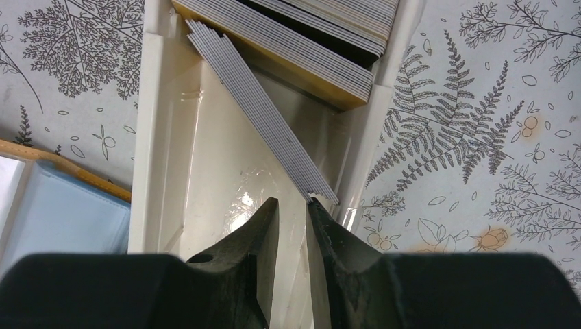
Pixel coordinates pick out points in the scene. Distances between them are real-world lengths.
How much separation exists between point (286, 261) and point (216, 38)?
0.482ft

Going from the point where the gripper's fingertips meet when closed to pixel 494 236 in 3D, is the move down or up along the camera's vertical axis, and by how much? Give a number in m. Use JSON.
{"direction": "down", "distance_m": 0.031}

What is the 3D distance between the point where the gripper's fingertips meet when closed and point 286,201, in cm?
4.2

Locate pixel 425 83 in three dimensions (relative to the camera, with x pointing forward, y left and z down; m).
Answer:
(0.178, -0.080, -0.051)

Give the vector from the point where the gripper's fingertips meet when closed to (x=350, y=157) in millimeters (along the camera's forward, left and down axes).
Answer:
(12, -32, -24)

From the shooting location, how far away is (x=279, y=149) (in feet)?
0.421

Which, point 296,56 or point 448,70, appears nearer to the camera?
point 296,56

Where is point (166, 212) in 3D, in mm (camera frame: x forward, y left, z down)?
(156, 67, 23)

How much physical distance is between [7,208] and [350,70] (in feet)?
0.711

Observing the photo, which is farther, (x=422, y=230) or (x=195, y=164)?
(x=422, y=230)

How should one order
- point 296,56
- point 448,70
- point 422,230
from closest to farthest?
1. point 296,56
2. point 448,70
3. point 422,230

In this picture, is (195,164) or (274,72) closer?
(274,72)

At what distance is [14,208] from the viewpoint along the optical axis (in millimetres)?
182

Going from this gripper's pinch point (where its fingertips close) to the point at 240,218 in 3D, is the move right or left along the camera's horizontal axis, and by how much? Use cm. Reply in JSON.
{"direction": "left", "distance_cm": 3.3}

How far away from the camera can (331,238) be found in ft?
0.298

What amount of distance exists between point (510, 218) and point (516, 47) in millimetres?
114

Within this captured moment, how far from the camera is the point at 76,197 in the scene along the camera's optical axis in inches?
6.81

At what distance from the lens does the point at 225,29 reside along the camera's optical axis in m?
0.114

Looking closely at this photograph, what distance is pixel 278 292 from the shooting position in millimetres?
208

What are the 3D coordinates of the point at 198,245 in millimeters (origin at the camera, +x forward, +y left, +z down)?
(195, 63, 51)

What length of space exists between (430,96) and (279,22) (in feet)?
0.360

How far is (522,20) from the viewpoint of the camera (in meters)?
0.171

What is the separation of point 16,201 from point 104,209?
57 mm

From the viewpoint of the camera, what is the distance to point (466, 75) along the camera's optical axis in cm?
17.8

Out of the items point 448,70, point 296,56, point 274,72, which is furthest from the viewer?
point 448,70

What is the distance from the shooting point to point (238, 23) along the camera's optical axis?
113 mm

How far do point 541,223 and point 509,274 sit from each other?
0.776 feet
